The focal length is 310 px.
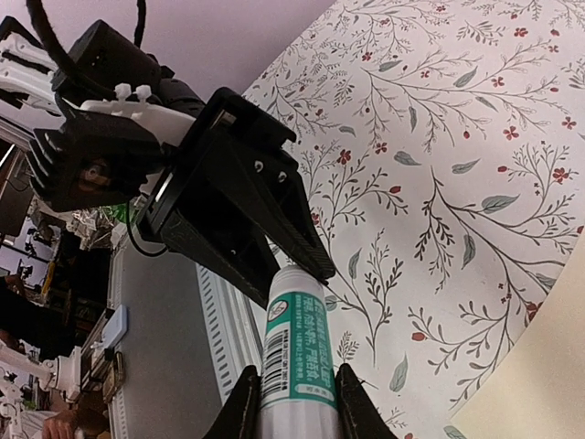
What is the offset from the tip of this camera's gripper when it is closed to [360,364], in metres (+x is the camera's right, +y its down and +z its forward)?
(0.054, 0.068, 0.141)

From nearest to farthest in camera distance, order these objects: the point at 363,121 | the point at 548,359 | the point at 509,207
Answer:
the point at 548,359
the point at 509,207
the point at 363,121

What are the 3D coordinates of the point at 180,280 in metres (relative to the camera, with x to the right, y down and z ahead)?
(-0.185, 0.102, 0.482)

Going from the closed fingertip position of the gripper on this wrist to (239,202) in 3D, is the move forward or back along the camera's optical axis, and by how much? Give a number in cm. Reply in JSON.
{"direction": "forward", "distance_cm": 4.7}

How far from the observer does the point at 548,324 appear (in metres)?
0.149

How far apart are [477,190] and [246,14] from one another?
550mm

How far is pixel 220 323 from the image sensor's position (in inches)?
14.63

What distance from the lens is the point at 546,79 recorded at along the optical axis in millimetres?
199

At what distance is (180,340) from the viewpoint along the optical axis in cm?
42.0

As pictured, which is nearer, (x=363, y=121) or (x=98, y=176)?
(x=98, y=176)

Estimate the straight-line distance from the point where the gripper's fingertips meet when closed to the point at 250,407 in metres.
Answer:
0.029

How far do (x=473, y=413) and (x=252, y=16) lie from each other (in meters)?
0.688

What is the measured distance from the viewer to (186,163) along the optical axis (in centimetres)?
15.4

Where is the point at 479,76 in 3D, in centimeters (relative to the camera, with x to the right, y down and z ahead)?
(18.5, -14.1, 25.1)

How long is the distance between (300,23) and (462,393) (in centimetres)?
67.1

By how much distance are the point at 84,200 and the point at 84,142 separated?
0.027 meters

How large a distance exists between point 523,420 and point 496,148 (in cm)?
20.9

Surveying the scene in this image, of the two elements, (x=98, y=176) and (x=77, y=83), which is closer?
(x=98, y=176)

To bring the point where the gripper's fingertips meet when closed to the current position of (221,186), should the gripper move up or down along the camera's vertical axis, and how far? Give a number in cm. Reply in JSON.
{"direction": "up", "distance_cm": 6.7}

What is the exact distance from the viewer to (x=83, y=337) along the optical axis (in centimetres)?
211.2

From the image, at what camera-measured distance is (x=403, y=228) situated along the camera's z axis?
0.257m

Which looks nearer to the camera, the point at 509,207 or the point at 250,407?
the point at 250,407

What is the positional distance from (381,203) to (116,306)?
692 mm

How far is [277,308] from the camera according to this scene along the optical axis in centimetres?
10.7

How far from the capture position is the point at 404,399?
0.648 ft

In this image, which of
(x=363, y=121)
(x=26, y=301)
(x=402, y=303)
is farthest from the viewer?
(x=26, y=301)

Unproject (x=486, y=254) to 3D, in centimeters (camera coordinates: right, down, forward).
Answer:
(14.3, 2.7, 20.0)
